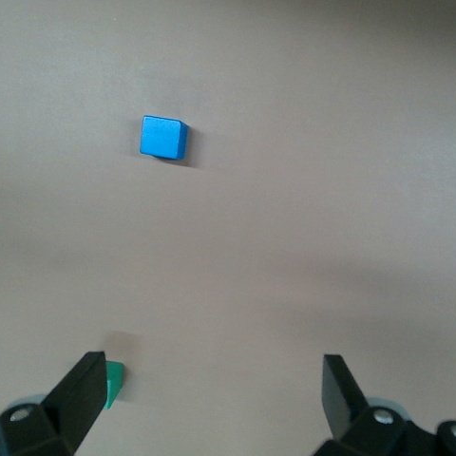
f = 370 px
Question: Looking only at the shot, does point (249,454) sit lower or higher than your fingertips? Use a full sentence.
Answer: In the shot, point (249,454) appears lower than the fingertips.

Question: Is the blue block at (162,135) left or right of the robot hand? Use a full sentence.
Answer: In the photo, the blue block at (162,135) is found to the left of the gripper.

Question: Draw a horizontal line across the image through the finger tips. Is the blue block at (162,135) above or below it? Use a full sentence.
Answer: The blue block at (162,135) appears above the finger tips in the image.

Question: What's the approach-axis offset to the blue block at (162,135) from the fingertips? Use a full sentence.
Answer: The approach depth from the fingertips to the blue block at (162,135) is about 32.9 centimeters.

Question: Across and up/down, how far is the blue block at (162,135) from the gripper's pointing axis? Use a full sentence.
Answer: To center the blue block at (162,135) on the tool axis, the gripper moves 8.9 centimeters to the left and 14.4 centimeters up.

